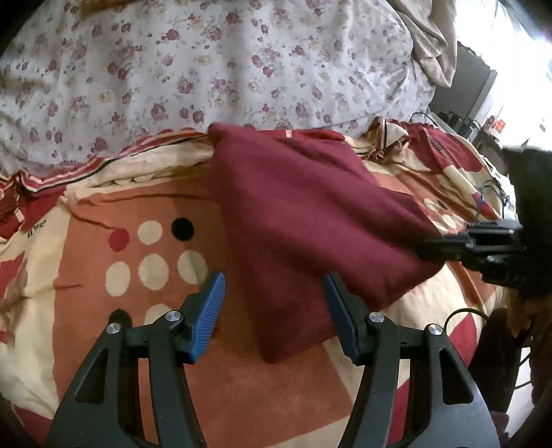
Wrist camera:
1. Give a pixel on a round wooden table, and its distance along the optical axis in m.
I don't see a round wooden table.
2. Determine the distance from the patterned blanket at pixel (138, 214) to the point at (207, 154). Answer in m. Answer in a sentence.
A string stretched from the patterned blanket at pixel (138, 214) to the point at (207, 154) would measure 0.145 m.
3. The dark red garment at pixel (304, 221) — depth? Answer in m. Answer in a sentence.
Relative to the camera, the dark red garment at pixel (304, 221) sits at a depth of 0.154 m.
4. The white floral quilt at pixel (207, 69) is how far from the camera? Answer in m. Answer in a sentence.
The image puts the white floral quilt at pixel (207, 69) at a depth of 0.270 m.
